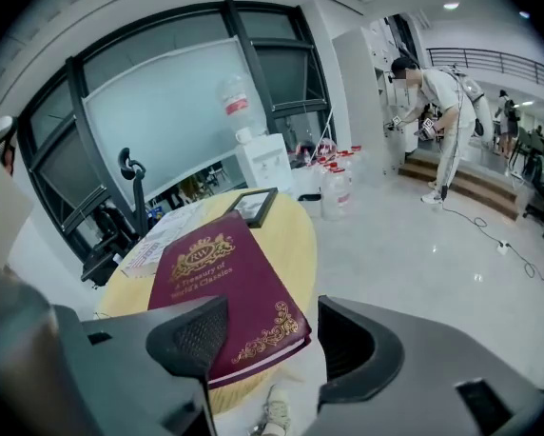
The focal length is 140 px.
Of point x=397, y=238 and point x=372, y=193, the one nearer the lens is point x=397, y=238.
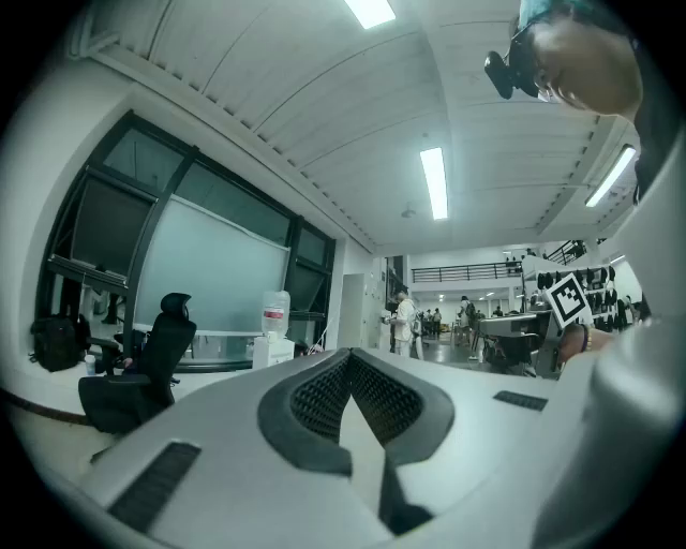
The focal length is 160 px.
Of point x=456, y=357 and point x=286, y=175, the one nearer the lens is point x=286, y=175.
